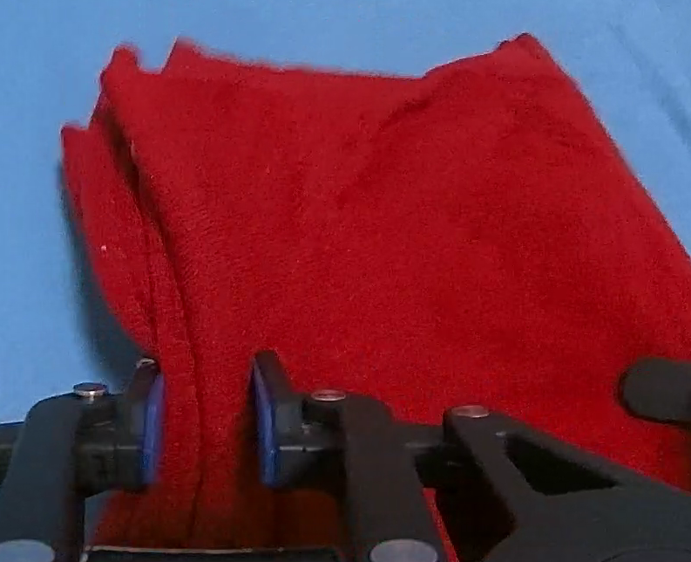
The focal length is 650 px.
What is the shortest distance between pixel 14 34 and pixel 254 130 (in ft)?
0.423

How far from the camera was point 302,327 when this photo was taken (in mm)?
165

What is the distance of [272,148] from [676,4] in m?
0.618

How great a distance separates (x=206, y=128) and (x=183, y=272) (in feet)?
0.180

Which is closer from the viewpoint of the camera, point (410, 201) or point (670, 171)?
point (410, 201)

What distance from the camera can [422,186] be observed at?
203 millimetres

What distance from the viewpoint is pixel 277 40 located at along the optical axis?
0.980 feet

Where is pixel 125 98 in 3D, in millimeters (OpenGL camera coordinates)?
(-69, 58, -192)

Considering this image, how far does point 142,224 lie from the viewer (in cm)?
17.3

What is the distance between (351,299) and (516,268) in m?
0.056

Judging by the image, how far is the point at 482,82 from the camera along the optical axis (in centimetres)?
24.7

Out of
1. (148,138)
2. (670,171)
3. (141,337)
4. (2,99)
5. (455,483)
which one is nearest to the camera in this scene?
(455,483)

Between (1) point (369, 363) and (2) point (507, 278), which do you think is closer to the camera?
(1) point (369, 363)

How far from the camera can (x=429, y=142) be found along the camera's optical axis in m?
0.215

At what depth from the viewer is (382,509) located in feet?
0.250

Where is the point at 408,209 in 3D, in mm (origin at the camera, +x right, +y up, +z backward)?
(19, 22, -197)

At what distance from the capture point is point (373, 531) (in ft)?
0.233

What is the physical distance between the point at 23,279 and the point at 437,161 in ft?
0.459

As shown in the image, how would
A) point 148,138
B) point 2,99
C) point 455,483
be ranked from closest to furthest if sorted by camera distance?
point 455,483 < point 148,138 < point 2,99

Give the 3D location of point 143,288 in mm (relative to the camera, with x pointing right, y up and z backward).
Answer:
(-52, -2, -162)

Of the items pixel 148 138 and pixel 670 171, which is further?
pixel 670 171

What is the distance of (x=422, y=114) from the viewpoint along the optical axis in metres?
0.230

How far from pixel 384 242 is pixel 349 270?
1.6 cm
